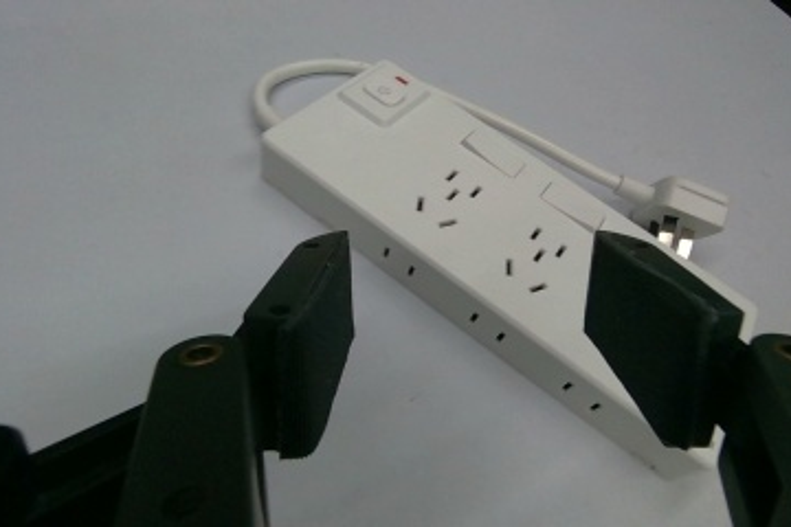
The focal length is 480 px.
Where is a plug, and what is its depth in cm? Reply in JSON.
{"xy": [680, 211], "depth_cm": 22.3}
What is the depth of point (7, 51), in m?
0.215
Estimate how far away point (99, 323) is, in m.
0.163
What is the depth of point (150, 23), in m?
0.248
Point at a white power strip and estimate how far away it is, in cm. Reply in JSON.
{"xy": [473, 225], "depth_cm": 19.6}
